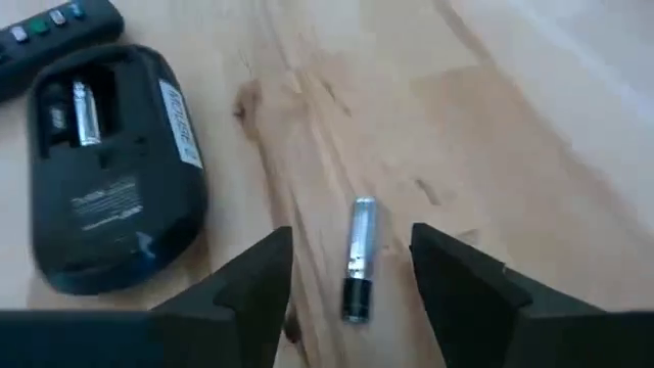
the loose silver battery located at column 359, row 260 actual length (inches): 2
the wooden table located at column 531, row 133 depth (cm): 15
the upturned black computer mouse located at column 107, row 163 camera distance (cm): 12
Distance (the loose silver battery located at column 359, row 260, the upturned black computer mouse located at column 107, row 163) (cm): 10
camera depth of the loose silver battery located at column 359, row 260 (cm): 12
